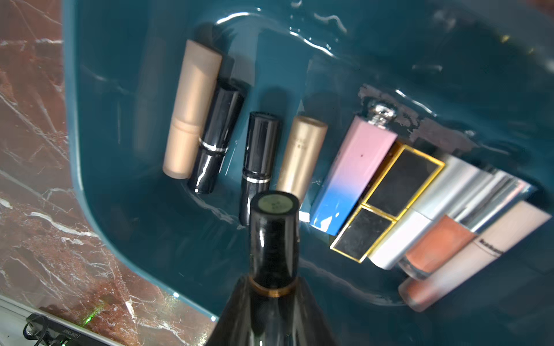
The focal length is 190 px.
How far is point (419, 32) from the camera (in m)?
0.095
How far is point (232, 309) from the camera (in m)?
0.070
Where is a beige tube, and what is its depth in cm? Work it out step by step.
Position in the image: (200, 60)
Endpoints: (178, 178), (205, 47)
Size in pixels = √((205 − 178)² + (178 − 47)²) = 134 px
Actual size ≈ 8.4 cm
Distance from the camera = focal length × actual size / size in pixels = 190 × 8.4 / 134 = 11.9 cm
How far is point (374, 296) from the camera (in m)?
0.161
